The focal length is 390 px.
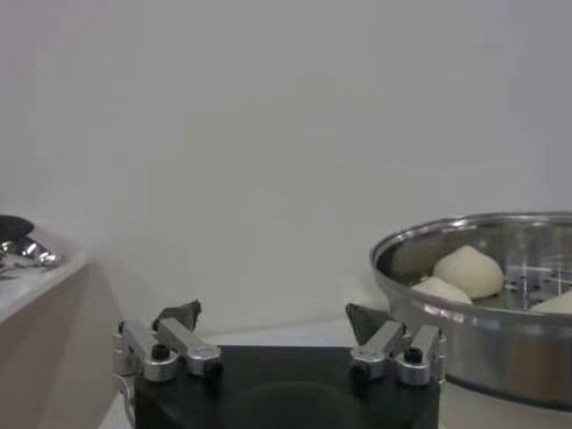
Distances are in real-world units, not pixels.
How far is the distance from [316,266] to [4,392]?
2.268 ft

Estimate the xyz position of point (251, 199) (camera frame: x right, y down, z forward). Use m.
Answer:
(-0.065, -0.026, 0.698)

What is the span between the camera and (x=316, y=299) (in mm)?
737

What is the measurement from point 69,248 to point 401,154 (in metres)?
0.634

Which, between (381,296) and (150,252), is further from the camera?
(150,252)

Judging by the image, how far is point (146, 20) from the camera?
25.11 inches

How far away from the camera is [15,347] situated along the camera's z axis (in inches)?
28.58

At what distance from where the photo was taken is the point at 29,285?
0.545m

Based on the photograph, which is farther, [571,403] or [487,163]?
[487,163]

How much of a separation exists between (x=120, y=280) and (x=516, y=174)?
2.477ft

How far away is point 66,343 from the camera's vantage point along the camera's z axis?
2.395 feet

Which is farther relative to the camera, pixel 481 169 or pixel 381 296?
pixel 481 169

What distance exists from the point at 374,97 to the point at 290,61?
0.517ft

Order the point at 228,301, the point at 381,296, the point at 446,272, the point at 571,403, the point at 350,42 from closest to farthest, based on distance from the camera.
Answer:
the point at 571,403 → the point at 381,296 → the point at 446,272 → the point at 350,42 → the point at 228,301

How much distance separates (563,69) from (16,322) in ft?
3.616

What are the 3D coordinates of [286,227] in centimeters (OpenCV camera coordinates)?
(-0.1, 2.5, 71.1)

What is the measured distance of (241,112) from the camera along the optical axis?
67.2cm

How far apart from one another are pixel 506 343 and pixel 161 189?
1.884 ft

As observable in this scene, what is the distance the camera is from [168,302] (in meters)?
0.726

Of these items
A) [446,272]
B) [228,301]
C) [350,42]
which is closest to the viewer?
[446,272]

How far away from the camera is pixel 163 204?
27.24 inches

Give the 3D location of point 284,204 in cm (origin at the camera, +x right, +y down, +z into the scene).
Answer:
(-0.3, -1.8, 70.3)

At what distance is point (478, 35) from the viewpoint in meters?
0.672
